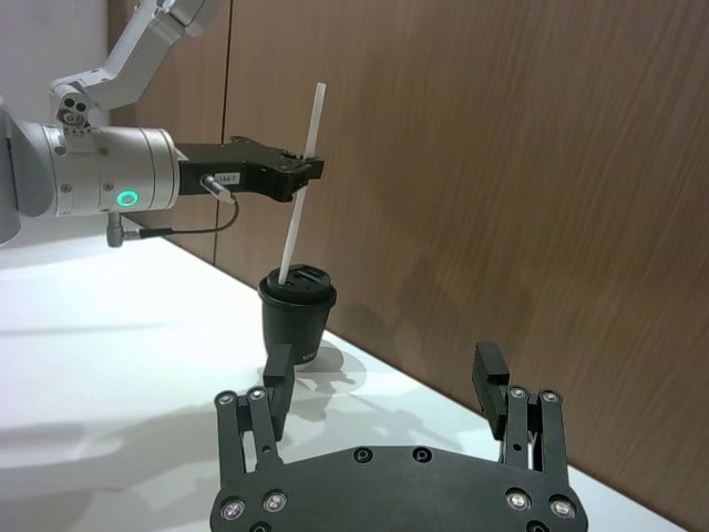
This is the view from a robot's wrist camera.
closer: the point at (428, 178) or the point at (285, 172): point at (285, 172)
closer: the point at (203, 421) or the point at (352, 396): point at (203, 421)
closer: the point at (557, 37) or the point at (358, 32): point at (557, 37)
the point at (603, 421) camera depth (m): 0.415
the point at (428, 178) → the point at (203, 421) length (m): 0.336
